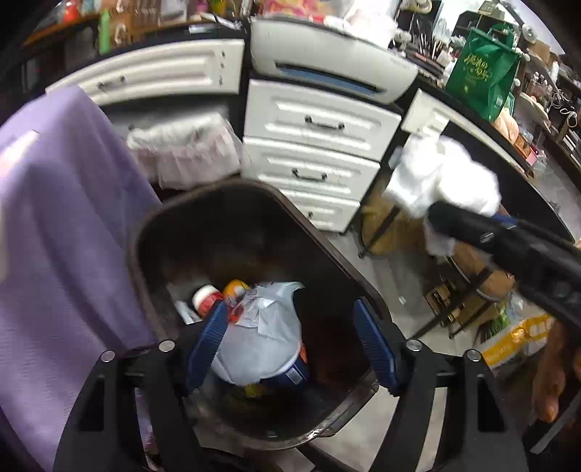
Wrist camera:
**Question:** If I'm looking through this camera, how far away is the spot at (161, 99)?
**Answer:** About 21.0 inches.

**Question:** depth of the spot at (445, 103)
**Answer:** About 17.6 inches.

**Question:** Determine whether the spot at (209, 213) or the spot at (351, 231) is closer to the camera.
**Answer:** The spot at (209, 213).

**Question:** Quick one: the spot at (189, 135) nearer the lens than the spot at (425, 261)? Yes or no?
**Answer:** Yes.

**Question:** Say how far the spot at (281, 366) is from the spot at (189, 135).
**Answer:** About 23.2 inches.

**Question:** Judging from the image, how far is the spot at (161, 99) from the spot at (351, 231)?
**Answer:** About 38.1 inches.

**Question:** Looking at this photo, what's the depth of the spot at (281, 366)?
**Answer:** About 11.4 inches.

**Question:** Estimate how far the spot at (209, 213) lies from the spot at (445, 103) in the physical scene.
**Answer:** About 27.9 inches.

